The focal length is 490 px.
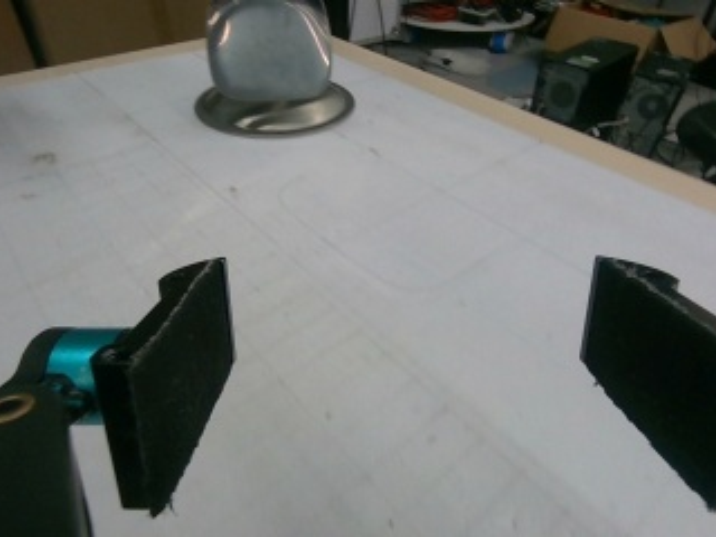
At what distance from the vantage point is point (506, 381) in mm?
226

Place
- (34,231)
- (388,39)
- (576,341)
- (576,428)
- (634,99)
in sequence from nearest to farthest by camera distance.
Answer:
(576,428)
(576,341)
(34,231)
(634,99)
(388,39)

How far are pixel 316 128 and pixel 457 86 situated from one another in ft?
0.586

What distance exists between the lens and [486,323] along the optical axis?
0.253 meters

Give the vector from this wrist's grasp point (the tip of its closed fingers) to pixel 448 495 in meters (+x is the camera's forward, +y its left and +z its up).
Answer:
(0.072, -0.026, -0.080)

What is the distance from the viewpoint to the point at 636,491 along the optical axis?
0.616 ft

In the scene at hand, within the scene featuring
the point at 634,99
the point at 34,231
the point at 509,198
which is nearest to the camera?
the point at 34,231

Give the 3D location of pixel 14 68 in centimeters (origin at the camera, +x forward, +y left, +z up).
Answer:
(156.4, 111.5, 65.1)

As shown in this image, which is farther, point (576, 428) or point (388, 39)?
point (388, 39)

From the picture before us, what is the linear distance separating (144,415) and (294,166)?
32.1 cm

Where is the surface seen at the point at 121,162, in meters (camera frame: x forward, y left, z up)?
(0.370, 0.180, 0.081)

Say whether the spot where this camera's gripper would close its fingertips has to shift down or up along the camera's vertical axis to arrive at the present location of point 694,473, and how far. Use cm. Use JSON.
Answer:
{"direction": "down", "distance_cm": 2.4}

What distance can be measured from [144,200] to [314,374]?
189 millimetres

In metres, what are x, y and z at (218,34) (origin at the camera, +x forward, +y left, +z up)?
(0.403, 0.117, 0.195)

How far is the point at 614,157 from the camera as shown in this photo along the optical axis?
15.59 inches

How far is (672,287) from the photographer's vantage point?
3.24 inches

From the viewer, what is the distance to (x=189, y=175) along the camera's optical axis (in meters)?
0.357

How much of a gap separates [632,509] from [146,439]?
0.189 m

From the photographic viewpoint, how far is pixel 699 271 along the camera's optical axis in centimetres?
28.9

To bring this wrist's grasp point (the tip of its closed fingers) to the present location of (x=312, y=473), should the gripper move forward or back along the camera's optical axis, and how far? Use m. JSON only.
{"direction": "forward", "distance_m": 0.077}

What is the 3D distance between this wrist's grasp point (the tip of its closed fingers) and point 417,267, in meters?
0.175

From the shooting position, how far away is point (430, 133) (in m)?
0.423

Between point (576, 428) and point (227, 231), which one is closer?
point (576, 428)

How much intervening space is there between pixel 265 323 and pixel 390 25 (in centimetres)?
260.9

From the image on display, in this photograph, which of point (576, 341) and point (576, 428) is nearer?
point (576, 428)

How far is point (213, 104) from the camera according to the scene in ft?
1.462

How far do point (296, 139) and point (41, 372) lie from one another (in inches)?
14.01
